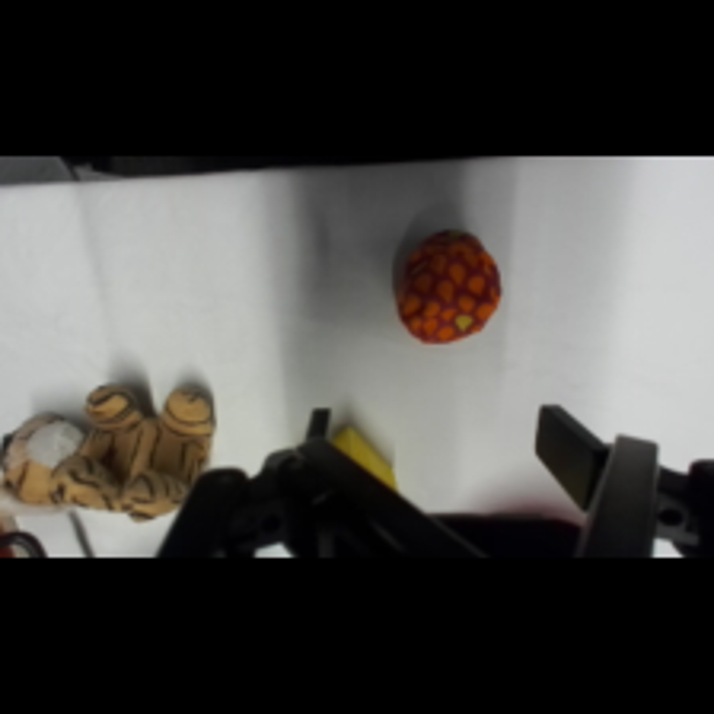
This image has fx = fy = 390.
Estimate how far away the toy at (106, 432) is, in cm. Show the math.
Actual size ≈ 7.7 cm
Endpoints: (105, 384), (110, 508)
Apparent size = √((110 - 105)² + (508 - 384)²) = 124 px
Distance = focal length · actual size / apparent size = 390 · 7.7 / 124 = 24.2 cm
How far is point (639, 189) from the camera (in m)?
0.261
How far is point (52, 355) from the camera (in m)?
0.272
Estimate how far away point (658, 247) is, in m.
0.272
